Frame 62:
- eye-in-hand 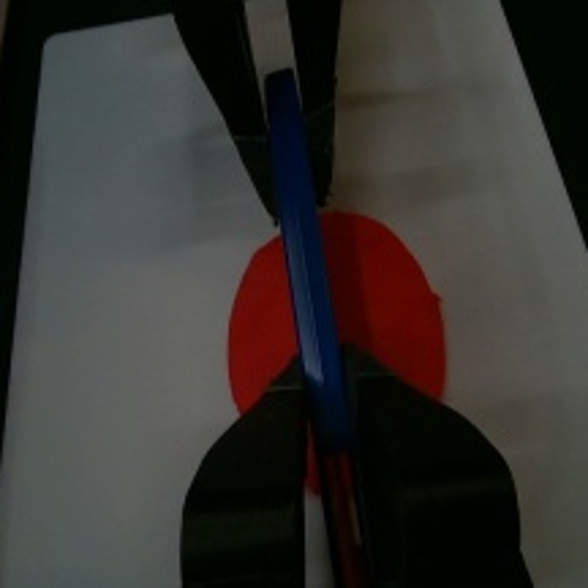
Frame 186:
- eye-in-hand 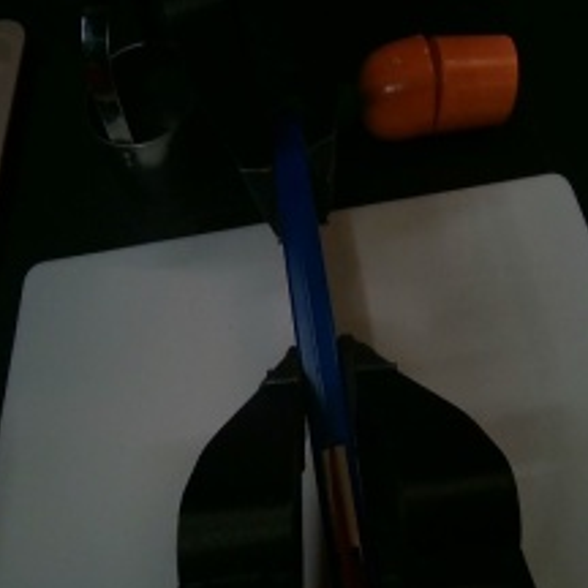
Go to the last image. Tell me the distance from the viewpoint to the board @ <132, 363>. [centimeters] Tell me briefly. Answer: That's 16.4 centimetres.
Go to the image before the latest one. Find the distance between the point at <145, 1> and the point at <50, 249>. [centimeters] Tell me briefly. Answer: Straight line: 11.9 centimetres.
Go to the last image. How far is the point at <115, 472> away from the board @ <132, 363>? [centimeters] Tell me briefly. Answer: 3.0 centimetres or so.
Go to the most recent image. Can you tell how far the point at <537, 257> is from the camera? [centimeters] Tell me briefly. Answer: Looks like 16.5 centimetres.
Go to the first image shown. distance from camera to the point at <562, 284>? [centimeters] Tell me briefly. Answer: 17.2 centimetres.
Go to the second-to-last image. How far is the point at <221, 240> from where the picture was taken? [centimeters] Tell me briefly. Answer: I'd estimate 19.3 centimetres.
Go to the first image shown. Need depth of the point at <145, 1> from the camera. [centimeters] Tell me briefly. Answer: Somewhere near 24.2 centimetres.
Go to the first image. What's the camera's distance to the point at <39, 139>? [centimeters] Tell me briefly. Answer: 21.7 centimetres from the camera.
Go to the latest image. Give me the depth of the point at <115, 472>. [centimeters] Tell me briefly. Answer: About 15.1 centimetres.
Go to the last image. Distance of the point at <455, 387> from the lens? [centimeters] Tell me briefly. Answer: Depth: 15.0 centimetres.
